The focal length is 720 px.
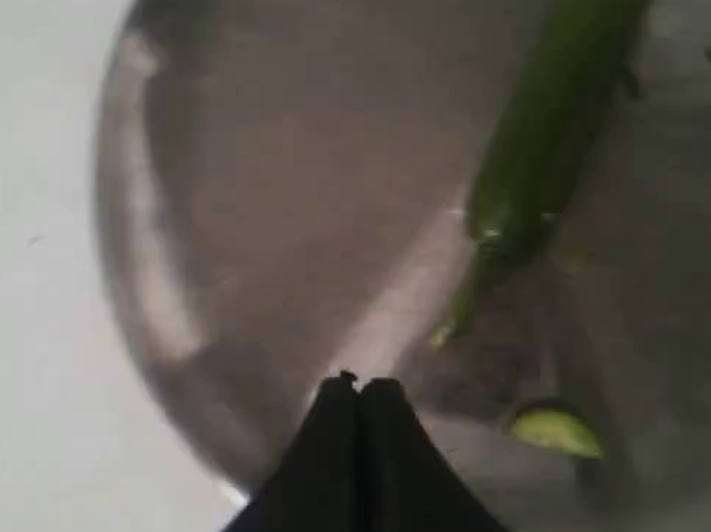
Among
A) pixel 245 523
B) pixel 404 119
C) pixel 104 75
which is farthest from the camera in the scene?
pixel 104 75

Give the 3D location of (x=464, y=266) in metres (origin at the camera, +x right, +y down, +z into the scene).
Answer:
(0.032, 0.000, 0.210)

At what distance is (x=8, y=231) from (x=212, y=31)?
0.103 m

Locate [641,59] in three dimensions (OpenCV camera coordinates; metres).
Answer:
(0.083, -0.060, 0.208)

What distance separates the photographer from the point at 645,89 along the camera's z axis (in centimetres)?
20.6

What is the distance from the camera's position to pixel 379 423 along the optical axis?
3.89 inches

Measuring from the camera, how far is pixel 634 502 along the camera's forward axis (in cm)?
18.8

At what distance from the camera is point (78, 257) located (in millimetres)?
249

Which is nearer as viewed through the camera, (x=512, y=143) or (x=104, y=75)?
(x=512, y=143)

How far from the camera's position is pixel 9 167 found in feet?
0.871

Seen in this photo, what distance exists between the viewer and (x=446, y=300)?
21.0 centimetres

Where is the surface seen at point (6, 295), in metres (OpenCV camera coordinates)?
(-0.122, 0.010, 0.253)

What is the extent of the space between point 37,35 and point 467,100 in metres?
0.171

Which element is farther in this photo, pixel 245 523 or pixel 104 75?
pixel 104 75

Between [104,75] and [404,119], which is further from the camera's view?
[104,75]

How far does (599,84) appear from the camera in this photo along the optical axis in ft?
0.682

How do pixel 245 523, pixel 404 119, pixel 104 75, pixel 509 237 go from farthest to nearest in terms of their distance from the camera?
pixel 104 75 > pixel 404 119 > pixel 509 237 > pixel 245 523

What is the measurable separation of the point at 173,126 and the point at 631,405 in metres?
0.163

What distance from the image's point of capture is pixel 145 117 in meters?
0.237

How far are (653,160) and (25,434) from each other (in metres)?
0.213

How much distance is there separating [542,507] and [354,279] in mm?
81

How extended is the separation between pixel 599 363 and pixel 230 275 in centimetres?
11.2

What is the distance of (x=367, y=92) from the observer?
22.9 centimetres
